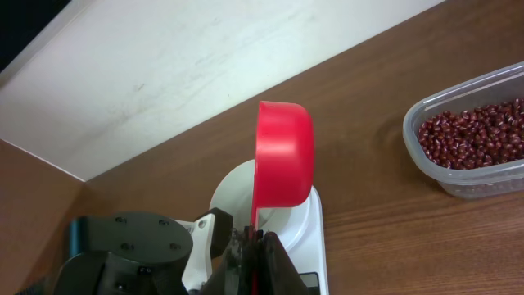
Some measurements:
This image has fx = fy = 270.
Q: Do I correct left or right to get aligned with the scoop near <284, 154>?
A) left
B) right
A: B) right
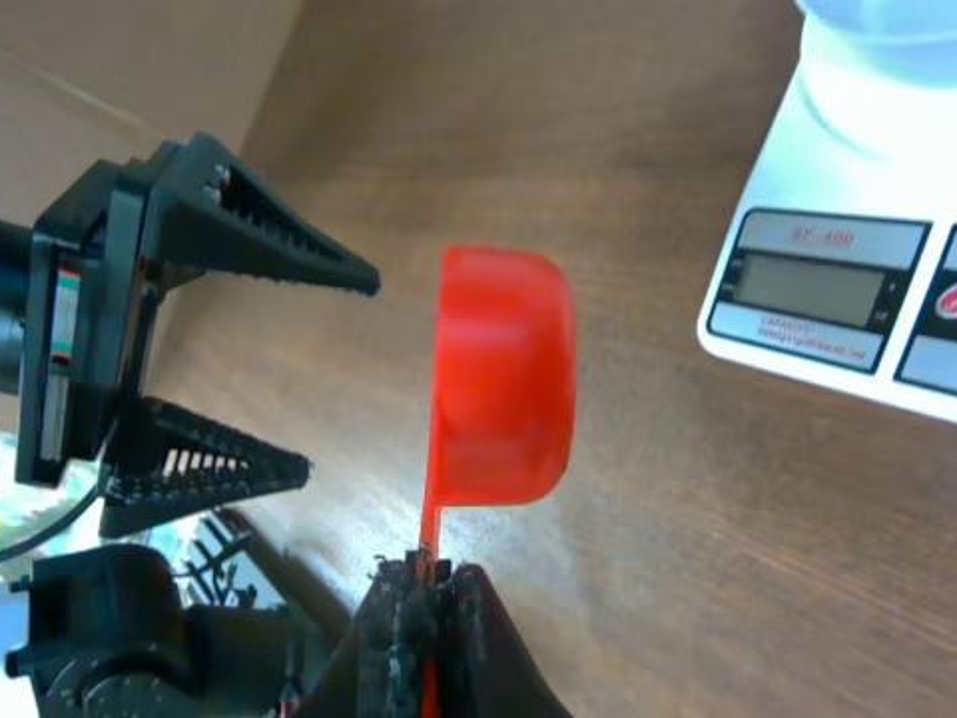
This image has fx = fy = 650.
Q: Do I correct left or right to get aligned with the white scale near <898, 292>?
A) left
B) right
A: B) right
